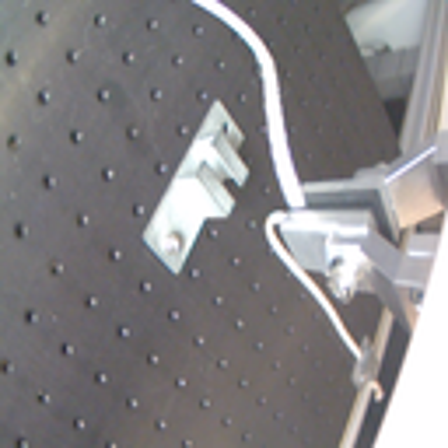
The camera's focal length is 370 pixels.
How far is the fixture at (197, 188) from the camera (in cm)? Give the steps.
Actual size ≈ 3.7 cm
Opposite edges: (176, 177), (232, 206)
Apparent size = sqrt((232 - 176)^2 + (206 - 177)^2) = 63 px
Distance from the camera = focal length * actual size / apparent size = 370 * 3.7 / 63 = 21.7 cm
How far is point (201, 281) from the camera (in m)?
0.24
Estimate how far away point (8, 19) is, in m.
0.17
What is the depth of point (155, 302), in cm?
22.3
